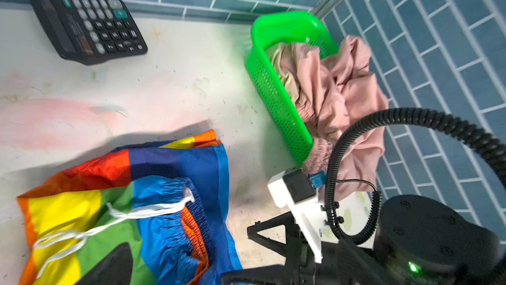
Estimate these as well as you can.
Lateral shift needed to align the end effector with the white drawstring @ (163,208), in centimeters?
9 cm left, roughly.
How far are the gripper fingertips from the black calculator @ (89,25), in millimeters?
405 mm away.
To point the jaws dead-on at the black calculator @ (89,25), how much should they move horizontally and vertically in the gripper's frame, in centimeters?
It's 23 cm left and 8 cm up in the gripper's frame.
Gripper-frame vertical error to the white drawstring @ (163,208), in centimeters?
In the gripper frame, the vertical correction needed to align with the white drawstring @ (163,208) is 11 cm down.
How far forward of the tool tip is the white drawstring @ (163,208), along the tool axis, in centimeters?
The white drawstring @ (163,208): 13 cm.
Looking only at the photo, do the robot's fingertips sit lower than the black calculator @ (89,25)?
Yes.
